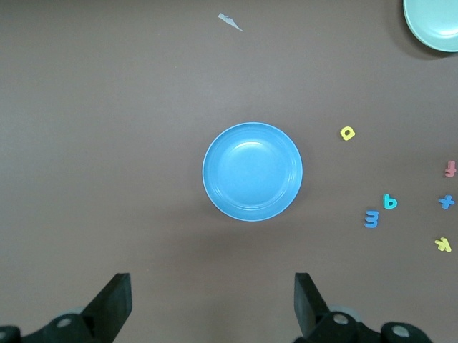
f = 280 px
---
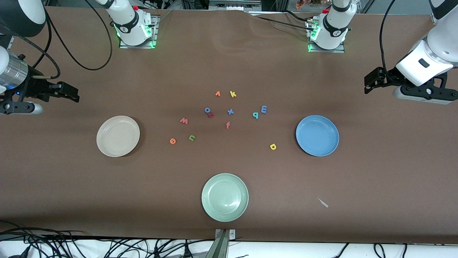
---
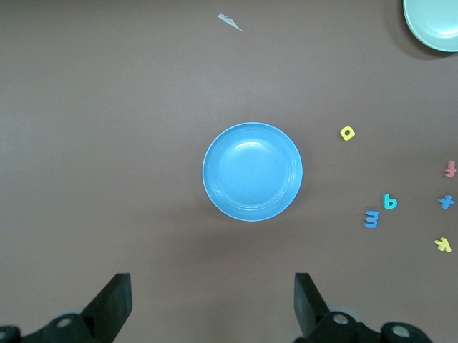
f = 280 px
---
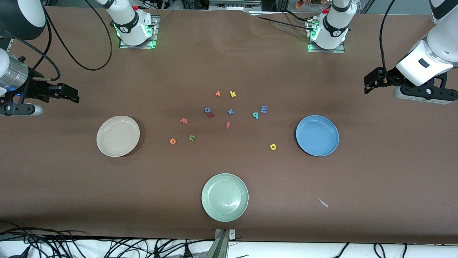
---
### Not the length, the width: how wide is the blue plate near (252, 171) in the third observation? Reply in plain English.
The width across the blue plate near (252, 171) in the third observation works out to 20.0 cm.

